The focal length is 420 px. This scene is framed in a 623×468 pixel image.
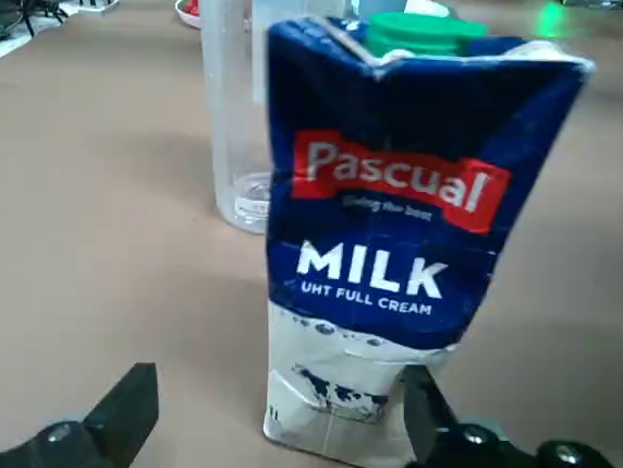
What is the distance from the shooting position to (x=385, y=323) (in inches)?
5.43

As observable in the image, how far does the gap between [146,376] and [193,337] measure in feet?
0.446

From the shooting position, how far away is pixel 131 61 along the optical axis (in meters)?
0.575

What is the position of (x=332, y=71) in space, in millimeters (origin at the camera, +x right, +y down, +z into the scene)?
(5, -37, 97)

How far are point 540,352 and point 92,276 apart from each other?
30.8 cm

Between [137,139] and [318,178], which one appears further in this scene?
[137,139]

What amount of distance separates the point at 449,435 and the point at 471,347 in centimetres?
19.2

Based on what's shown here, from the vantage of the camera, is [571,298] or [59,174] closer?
[571,298]

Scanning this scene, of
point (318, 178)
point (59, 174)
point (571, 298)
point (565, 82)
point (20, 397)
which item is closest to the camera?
point (565, 82)

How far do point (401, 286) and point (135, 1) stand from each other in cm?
87.2

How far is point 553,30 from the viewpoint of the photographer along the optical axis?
2.804 ft

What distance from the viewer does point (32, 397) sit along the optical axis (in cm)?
22.7

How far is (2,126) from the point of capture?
16.90 inches

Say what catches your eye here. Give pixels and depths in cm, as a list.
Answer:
- upright milk carton [380, 237]: 12.3 cm

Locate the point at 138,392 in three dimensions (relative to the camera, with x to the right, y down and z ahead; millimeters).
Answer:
(-51, 47, 124)

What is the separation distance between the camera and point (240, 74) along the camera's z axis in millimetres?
257

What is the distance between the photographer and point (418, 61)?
9.3 cm

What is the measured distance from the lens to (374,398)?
16.3 cm
